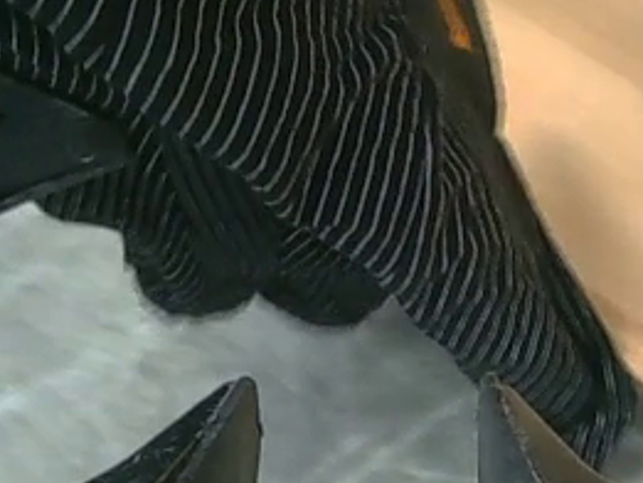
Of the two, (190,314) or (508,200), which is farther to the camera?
(190,314)

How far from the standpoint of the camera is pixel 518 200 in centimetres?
29.1

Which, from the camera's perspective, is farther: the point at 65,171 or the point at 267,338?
the point at 267,338

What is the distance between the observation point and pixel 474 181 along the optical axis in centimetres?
27.1

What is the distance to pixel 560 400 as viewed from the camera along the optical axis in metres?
0.306

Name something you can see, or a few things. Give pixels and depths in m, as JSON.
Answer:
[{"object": "underwear", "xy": [210, 70], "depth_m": 0.224}]

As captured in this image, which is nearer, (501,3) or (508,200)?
(508,200)

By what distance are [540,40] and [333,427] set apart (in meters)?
0.197

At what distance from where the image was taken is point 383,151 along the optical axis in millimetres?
253

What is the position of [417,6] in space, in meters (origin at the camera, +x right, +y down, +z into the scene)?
(0.027, -0.065, 0.269)

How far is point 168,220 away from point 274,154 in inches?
2.87

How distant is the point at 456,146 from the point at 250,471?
0.471 ft

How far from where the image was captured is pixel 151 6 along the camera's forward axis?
21.3 cm

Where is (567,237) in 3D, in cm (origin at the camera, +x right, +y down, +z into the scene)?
(10.2, -0.2, 39.6)

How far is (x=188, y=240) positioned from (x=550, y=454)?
211 mm

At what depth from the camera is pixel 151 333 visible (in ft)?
1.601

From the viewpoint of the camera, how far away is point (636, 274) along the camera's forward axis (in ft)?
1.232

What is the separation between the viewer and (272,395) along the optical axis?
44.1 cm
